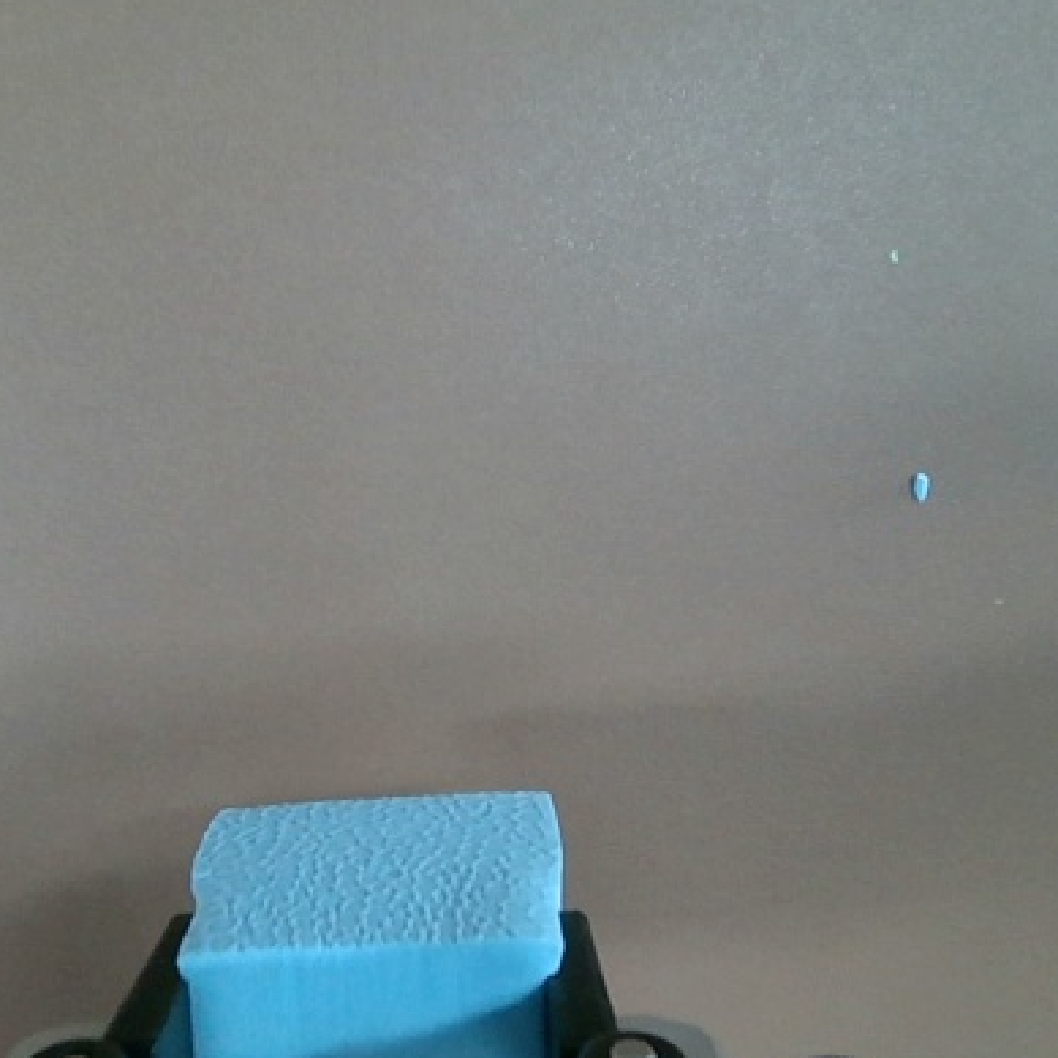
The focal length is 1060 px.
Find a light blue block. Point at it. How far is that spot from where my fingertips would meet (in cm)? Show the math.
Where the fingertips would meet: at (377, 964), depth: about 16.4 cm
Light blue block: at (371, 950), depth: about 13.3 cm
Ahead = object depth - fingertip depth = 13.3 - 16.4 = -3.1 cm
Right of the fingertips: about 0.1 cm
Down from the fingertips: about -1.3 cm
Total distance = sqrt(ahead^2 + right^2 + down^2) = sqrt((-3.1)^2 + 0.1^2 + (-1.3)^2) = 3.4 cm
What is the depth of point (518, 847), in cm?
15.5
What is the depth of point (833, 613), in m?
0.257
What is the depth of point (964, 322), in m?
0.248
